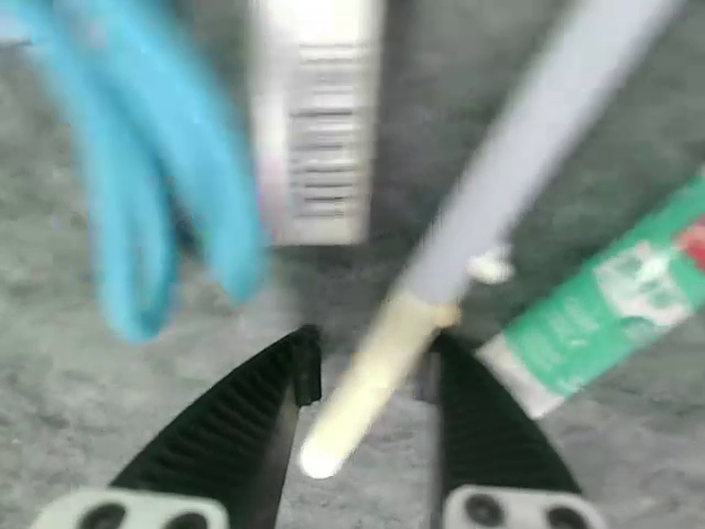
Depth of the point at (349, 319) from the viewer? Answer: 113 millimeters
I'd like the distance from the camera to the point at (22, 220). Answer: 100 millimeters
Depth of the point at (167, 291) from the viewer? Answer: 92 millimeters
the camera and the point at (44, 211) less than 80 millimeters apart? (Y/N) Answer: N
